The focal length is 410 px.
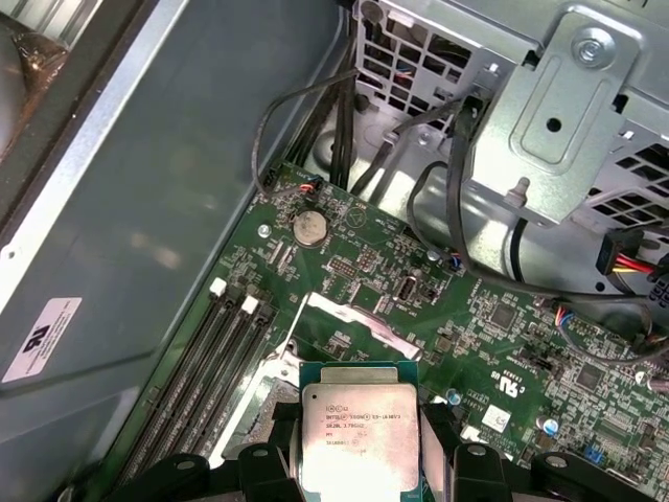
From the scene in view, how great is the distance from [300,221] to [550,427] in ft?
0.60

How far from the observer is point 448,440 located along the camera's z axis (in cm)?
11.9

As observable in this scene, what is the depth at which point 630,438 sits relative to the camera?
22.8 centimetres

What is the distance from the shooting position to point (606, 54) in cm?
16.5

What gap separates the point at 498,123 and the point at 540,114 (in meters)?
0.02

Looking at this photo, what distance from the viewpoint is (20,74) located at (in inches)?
10.87

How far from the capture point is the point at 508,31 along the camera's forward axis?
17.0 cm

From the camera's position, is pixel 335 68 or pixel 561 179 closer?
pixel 561 179

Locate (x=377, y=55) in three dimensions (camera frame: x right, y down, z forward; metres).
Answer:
(0.023, -0.105, 0.215)

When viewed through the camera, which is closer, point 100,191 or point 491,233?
point 100,191

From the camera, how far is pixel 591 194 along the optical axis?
0.765 feet

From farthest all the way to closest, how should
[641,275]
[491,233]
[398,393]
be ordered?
[491,233], [641,275], [398,393]

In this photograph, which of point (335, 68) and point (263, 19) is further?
point (335, 68)

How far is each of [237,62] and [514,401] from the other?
0.729ft

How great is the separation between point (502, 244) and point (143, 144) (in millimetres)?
207

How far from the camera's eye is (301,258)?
244 mm

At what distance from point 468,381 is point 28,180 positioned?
0.726ft

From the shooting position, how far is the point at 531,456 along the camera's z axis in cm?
22.9

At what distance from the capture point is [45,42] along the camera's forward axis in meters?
0.28

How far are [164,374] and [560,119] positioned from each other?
239 mm

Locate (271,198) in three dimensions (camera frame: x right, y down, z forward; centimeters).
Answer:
(-3.8, -3.5, 24.8)

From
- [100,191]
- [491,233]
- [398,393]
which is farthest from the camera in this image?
[491,233]

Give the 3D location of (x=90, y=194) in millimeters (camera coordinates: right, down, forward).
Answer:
(-69, -18, 116)
